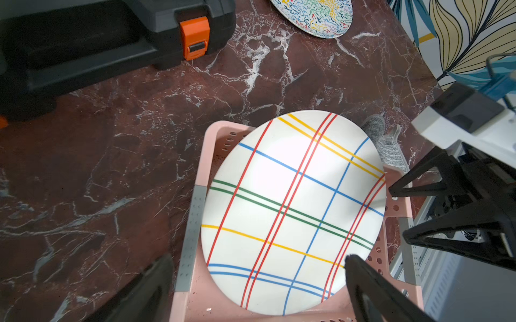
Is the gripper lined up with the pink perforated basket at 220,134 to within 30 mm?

No.

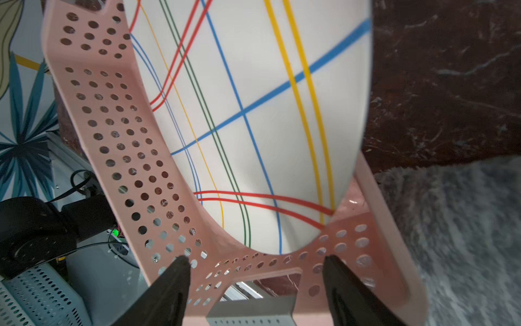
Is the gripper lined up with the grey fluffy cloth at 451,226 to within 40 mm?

No.

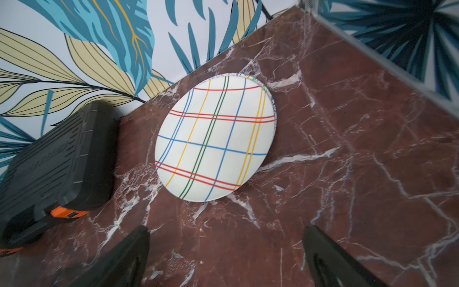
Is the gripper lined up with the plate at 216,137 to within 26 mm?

No.

